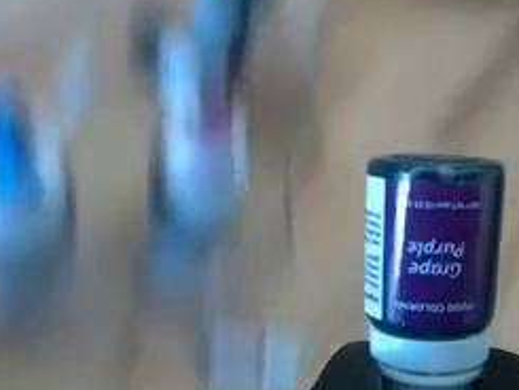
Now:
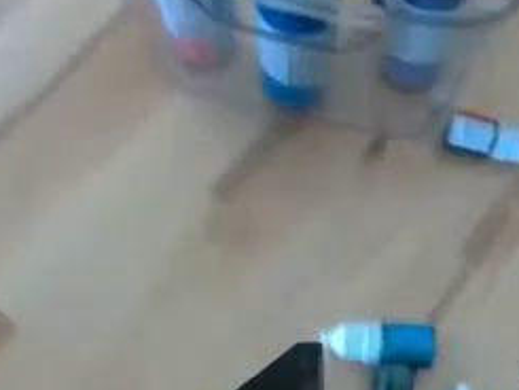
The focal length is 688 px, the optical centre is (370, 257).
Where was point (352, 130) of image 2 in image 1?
[97, 341]
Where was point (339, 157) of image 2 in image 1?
[79, 376]
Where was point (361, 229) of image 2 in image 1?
out of view
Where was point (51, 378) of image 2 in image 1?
out of view
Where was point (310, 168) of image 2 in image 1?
out of view
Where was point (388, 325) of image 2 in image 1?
out of view
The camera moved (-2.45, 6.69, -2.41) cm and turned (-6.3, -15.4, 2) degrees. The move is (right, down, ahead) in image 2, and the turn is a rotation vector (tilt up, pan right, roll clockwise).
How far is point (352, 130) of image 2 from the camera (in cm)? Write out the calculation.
Match in image 1: (97, 341)
Lens distortion: small
Corrected for the turn = (97, 341) rotated by (6.3, 15.4, -2) degrees = (298, 267)
Shift in y = 267 - 130 = 137 px
Pixels from centre = 267 - 257 = 10 px
Depth = (focal length × move down - pixels from centre × move ahead) / shift = (688 × 6.69 - 10 × (-2.41)) / 137 = (4602.72 - (-24.1)) / 137 = 4626.82 / 137 = 33.8 cm
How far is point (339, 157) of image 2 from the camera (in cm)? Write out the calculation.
Match in image 1: (79, 376)
Lens distortion: small
Corrected for the turn = (79, 376) rotated by (6.3, 15.4, -2) degrees = (284, 299)
Shift in y = 299 - 157 = 142 px
Pixels from centre = 299 - 257 = 42 px
Depth = (focal length × move down - pixels from centre × move ahead) / shift = (688 × 6.69 - 42 × (-2.41)) / 142 = (4602.72 - (-101.22)) / 142 = 4703.94 / 142 = 33.1 cm
